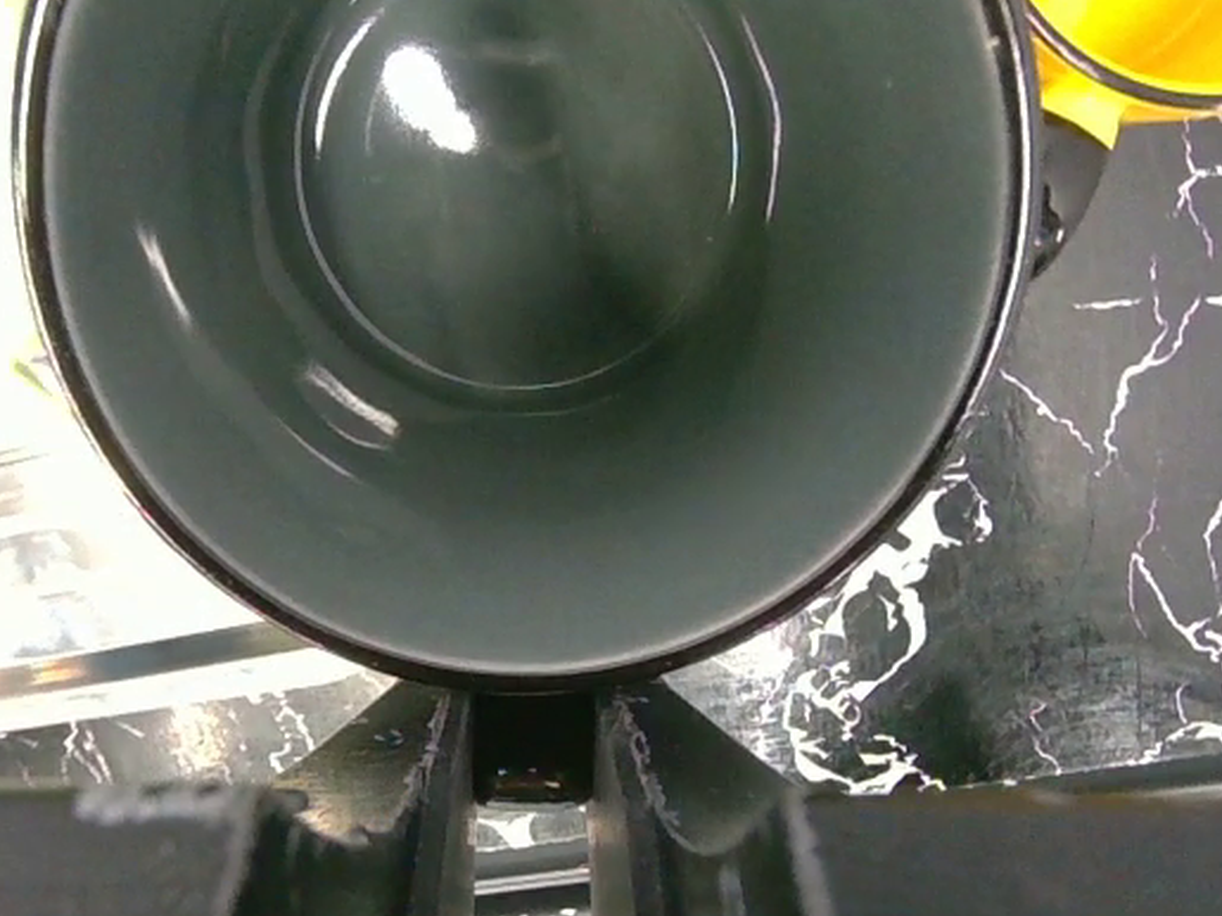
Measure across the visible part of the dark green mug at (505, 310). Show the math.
Actual size: about 9.9 cm
Opposite edges: (39, 310), (1007, 310)
Apparent size = 1007 - 39 = 968 px
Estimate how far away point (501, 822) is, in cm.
30.7
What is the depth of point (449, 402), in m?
0.14
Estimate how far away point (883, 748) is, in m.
0.10
